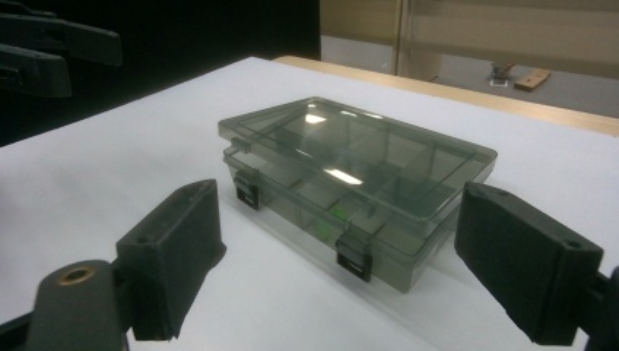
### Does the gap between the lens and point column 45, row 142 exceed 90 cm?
nope

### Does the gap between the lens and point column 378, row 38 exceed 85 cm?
yep

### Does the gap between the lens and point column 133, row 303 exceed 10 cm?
nope

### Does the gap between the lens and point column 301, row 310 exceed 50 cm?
nope

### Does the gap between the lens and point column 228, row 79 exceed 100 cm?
nope

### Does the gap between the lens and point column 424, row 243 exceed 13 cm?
yep

